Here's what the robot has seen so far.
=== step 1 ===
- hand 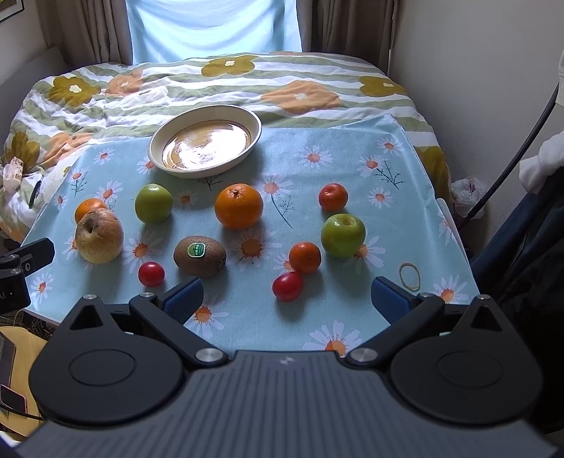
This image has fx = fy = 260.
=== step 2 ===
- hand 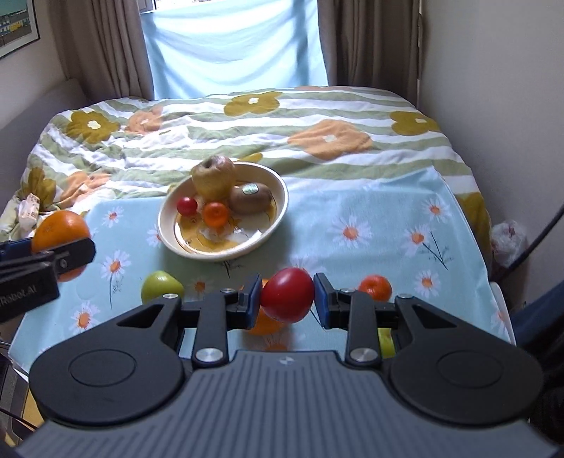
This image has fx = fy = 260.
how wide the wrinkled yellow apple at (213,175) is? 6.7 cm
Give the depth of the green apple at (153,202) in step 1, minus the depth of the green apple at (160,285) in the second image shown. 4.8 cm
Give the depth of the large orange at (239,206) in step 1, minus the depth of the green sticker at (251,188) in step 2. -6.5 cm
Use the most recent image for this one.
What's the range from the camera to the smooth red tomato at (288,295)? 12.4 cm
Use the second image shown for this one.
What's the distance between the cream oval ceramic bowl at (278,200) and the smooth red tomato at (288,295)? 26.9 cm
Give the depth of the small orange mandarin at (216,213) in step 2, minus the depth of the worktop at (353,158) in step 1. -6.8 cm
